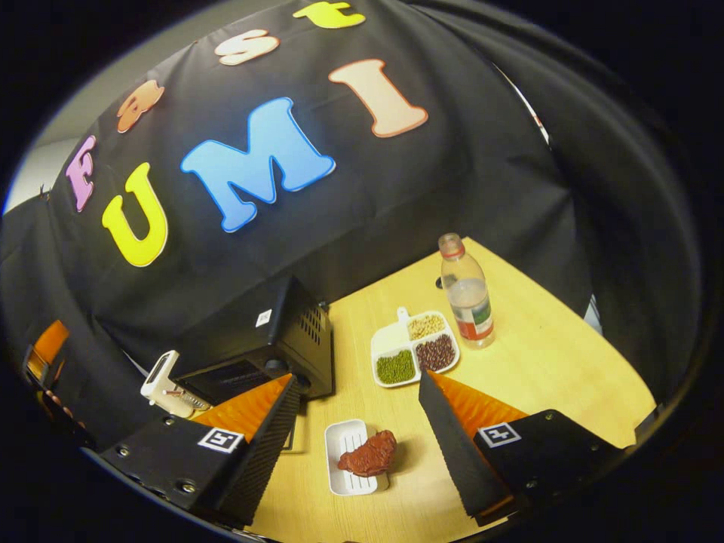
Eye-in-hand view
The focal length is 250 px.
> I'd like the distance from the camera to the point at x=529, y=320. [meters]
It's about 0.344 m away.
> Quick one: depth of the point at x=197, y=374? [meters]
I'd estimate 0.373 m.
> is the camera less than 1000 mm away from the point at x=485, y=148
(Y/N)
Y
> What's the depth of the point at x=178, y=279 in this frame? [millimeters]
Looks like 580 mm.
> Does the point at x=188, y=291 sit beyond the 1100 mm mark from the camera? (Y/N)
N
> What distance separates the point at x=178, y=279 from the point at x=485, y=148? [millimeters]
Roughly 989 mm.
